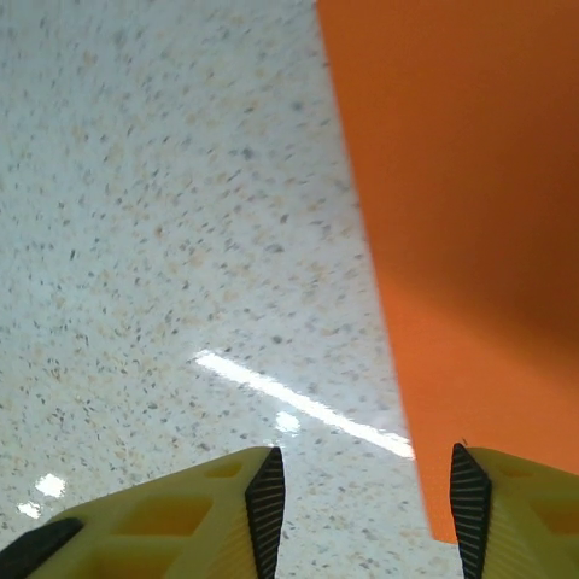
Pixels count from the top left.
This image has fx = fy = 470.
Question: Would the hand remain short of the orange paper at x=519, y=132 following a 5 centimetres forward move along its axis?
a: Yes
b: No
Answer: a: Yes

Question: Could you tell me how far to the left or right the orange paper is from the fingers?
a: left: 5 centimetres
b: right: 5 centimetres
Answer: b: right: 5 centimetres

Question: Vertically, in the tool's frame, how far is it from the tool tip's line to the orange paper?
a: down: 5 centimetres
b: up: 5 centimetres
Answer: b: up: 5 centimetres

